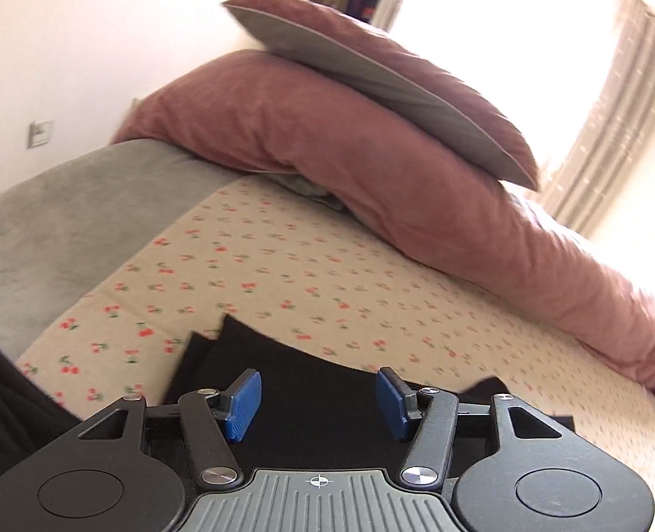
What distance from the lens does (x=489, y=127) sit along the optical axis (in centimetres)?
51.3

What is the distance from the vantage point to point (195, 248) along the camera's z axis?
1.182ft

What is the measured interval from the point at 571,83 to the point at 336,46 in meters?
2.294

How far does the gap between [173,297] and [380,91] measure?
0.483 m

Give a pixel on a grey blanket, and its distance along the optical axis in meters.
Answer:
(69, 215), 0.303 meters

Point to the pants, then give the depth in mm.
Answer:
(246, 342), 283 mm

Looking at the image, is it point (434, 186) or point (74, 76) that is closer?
point (434, 186)

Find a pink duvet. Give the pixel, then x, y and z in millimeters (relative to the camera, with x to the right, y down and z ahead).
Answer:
(412, 196), at (128, -106, 500)

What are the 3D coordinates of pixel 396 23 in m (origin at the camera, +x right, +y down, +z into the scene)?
(0.474, -1.666, 1.882)

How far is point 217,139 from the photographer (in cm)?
50.1

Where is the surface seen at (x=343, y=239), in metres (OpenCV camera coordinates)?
(0.023, -0.039, 0.510)

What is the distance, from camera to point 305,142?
1.602ft

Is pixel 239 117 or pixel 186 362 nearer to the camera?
pixel 186 362

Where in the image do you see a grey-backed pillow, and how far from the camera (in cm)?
[366,77], 53.3 cm

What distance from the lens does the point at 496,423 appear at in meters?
0.074

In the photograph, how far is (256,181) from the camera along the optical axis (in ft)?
1.806

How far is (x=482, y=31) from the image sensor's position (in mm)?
1764

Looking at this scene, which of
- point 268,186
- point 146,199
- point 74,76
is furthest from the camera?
point 74,76

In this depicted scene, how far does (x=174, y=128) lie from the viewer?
1.651 ft

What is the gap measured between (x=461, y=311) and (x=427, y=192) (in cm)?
18.7

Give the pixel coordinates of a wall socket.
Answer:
(41, 132)

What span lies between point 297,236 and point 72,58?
0.995 meters
